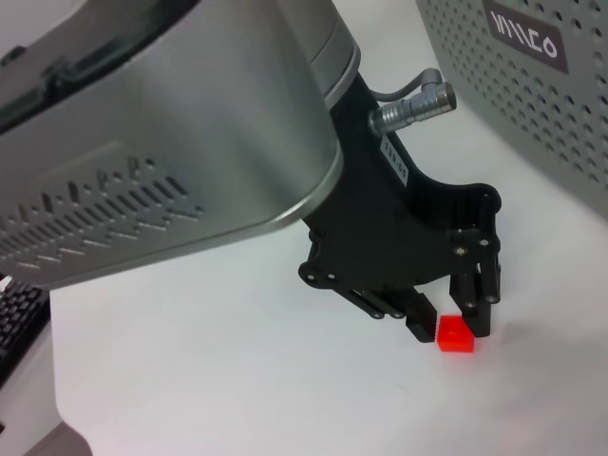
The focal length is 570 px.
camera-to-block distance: 11.0 inches.
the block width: 0.6 inches.
